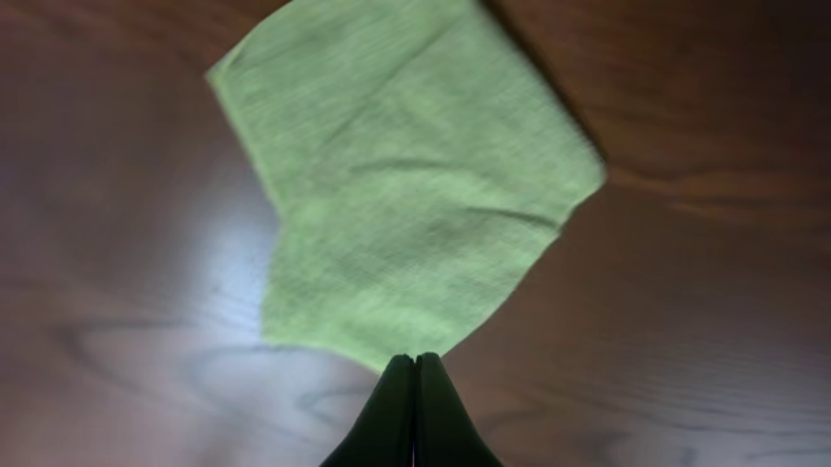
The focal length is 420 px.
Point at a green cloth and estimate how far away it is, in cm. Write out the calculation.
Location: (422, 153)
Endpoints: (270, 199), (579, 133)
Size in the image = √((579 − 270)² + (199 − 133)²) = 316 px
Physical size ≈ 21.4 cm
Depth = focal length × physical size ÷ size in the image = 420 × 21.4 ÷ 316 = 28.4 cm
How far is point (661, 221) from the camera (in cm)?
29.9
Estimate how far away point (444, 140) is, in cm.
26.7
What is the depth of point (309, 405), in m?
0.335
